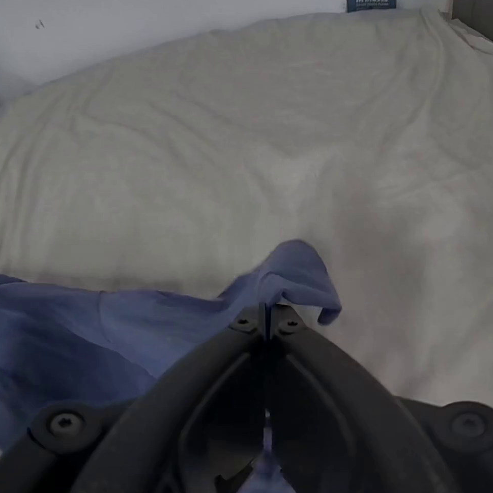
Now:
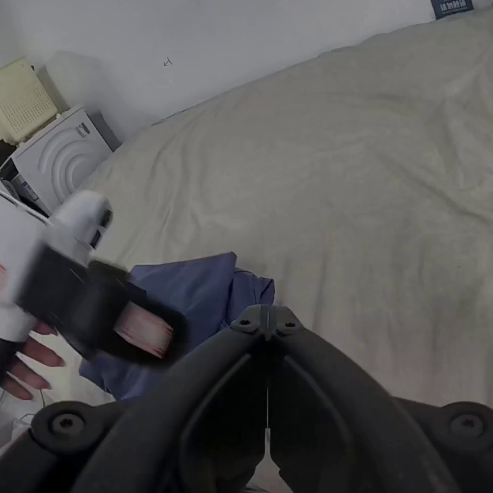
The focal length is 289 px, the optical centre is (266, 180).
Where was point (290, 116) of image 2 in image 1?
[120, 149]
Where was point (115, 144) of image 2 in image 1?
out of view
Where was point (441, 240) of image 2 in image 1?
hidden
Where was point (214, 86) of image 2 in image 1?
[87, 55]
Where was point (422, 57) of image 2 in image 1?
[293, 85]
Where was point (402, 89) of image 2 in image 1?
[241, 146]
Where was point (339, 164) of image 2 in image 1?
[132, 265]
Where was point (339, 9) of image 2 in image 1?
out of view
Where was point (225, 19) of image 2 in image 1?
out of view
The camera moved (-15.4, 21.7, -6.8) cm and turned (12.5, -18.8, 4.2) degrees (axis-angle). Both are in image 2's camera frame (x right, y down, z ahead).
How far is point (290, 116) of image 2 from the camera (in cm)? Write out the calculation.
Match in image 1: (120, 149)
Lens distortion: too large to triangulate
Depth by eye ≈ 63.4 cm
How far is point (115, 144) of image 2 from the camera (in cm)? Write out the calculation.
Match in image 1: out of view, so can't triangulate
Depth by eye ≈ 169.2 cm
